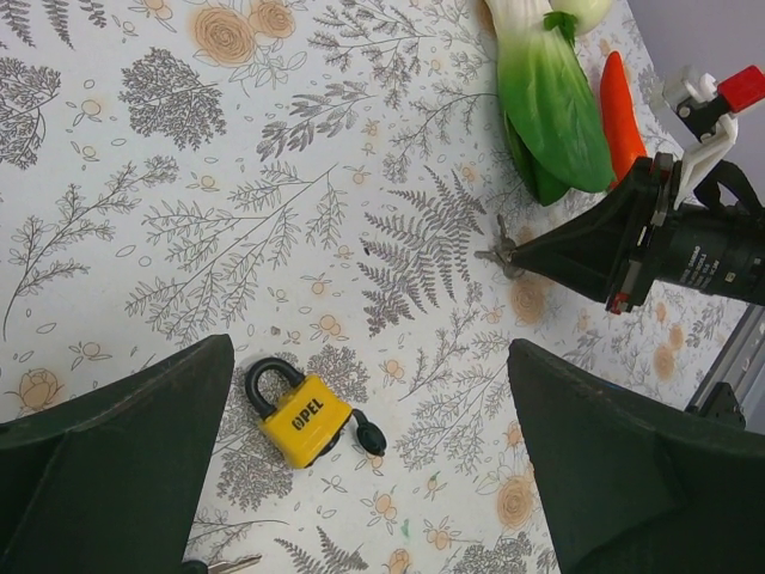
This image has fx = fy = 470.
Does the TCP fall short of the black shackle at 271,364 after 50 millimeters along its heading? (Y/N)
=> Y.
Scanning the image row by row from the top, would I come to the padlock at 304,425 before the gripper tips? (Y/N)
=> N.
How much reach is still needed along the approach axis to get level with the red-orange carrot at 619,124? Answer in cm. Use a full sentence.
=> The red-orange carrot at 619,124 lies ahead of the gripper tips, along the gripper axis, by 34.8 centimeters.
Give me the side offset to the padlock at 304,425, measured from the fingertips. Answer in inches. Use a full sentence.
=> Relative to the jaws, the side-to-side position of the padlock at 304,425 is 1.5 inches to the left.
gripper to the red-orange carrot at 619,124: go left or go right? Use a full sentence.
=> Horizontally, the red-orange carrot at 619,124 is offset from the gripper to the right.
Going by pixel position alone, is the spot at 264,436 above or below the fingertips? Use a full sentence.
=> The spot at 264,436 appears below the fingertips in the 2D image.
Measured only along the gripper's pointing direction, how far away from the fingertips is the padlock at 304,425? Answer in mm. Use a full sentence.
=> The fingertips would come level with the padlock at 304,425 after a forward move of 33 millimeters.
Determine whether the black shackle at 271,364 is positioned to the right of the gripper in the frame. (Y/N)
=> N.
